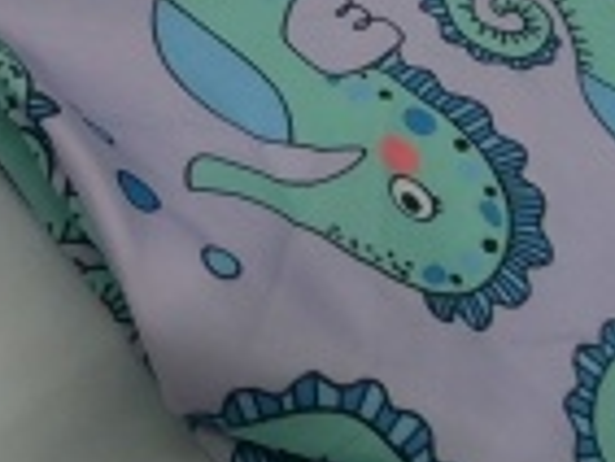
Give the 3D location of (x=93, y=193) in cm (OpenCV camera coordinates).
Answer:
(-3.1, -0.6, 13.5)

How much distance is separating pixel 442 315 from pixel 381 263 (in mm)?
12

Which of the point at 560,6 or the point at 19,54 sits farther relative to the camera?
the point at 560,6

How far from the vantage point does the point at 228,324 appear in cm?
13.2

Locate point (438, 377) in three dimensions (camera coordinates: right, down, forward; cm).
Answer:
(1.9, 2.1, 14.4)

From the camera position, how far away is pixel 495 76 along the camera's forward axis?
0.609 ft

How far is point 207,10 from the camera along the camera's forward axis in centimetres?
17.7

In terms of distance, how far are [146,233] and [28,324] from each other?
0.098 feet

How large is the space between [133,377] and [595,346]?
7.5cm

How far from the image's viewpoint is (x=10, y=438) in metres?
0.140

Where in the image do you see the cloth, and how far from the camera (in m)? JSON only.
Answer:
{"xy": [512, 115], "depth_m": 0.181}

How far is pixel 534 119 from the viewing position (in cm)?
18.1

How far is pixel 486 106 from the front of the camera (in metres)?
0.181

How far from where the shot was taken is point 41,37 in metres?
0.160

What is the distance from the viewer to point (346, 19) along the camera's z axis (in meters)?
0.186

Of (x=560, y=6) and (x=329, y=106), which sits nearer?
(x=329, y=106)

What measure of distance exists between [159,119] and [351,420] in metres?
0.059

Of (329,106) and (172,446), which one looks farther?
(329,106)
